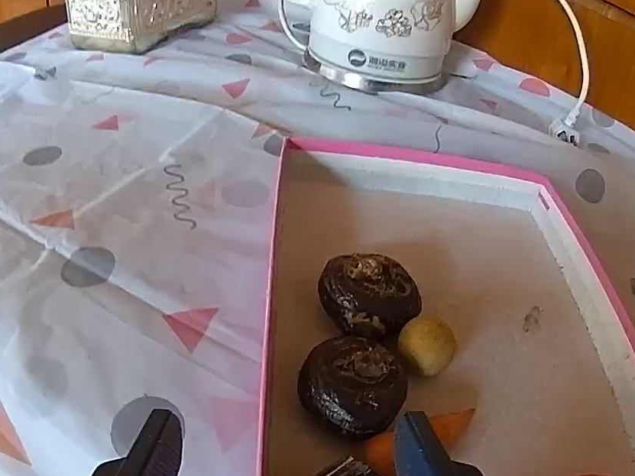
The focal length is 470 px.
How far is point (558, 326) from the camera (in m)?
0.23
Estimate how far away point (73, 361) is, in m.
0.19
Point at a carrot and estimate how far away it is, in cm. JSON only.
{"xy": [376, 444], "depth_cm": 15.9}
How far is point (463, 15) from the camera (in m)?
0.39
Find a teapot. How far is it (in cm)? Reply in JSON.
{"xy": [385, 2], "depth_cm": 35.8}
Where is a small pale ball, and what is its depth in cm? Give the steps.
Location: (427, 341)
Edges: (412, 319), (442, 369)
Span in the image = sqrt((442 - 412)^2 + (369 - 319)^2) = 58 px
True span: about 2.5 cm
Depth = focal length * true span / span in the image = 470 * 2.5 / 58 = 20.3 cm
